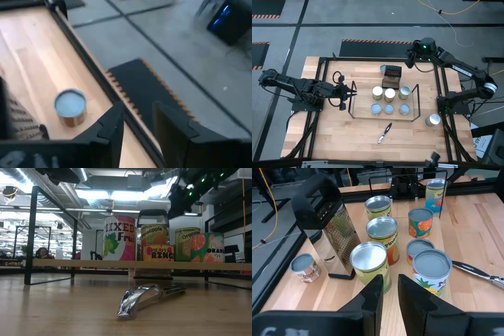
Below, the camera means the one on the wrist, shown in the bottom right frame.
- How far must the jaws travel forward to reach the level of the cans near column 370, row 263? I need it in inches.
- Roughly 5.7 inches ahead of the tips.
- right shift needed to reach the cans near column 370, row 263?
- no
